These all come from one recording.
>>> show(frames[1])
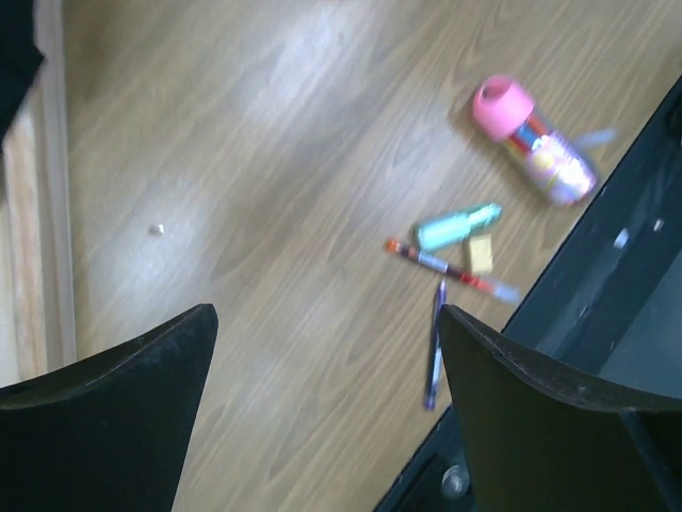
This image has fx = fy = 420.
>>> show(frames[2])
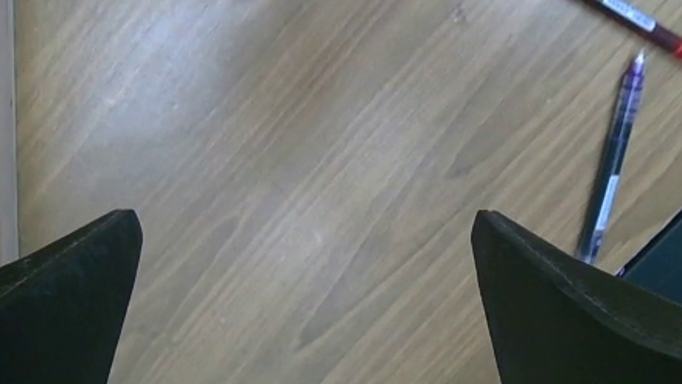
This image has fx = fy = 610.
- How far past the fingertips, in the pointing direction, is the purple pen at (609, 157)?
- 4.4 inches more.
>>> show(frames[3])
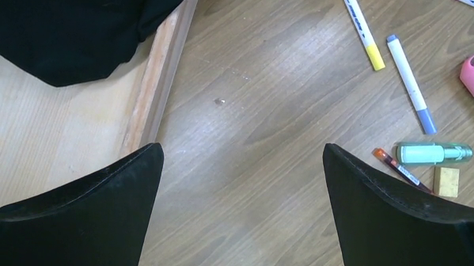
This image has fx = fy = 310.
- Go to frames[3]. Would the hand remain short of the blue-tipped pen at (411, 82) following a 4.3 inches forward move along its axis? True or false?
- true
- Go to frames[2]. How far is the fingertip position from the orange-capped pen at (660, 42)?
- 9.2 inches away.
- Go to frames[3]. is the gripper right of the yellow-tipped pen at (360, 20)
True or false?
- false
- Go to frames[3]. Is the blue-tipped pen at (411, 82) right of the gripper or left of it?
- Right for the blue-tipped pen at (411, 82).
